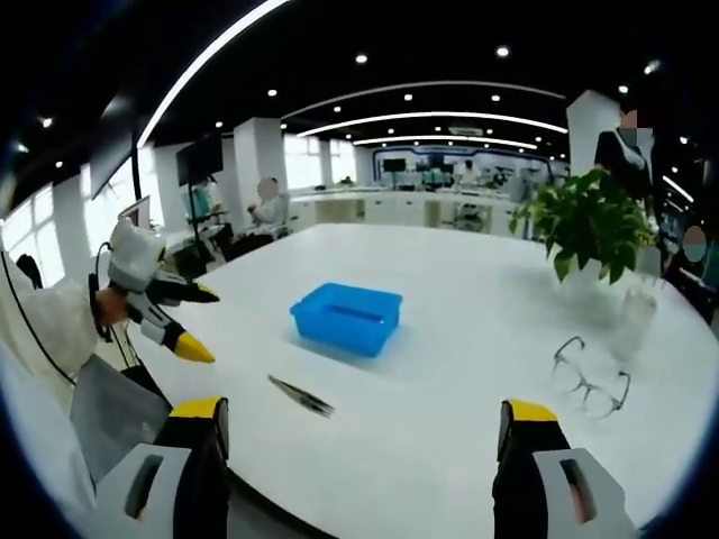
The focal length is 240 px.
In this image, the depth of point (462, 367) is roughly 315 mm.
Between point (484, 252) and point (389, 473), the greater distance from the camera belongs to point (484, 252).
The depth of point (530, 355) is 308 mm.
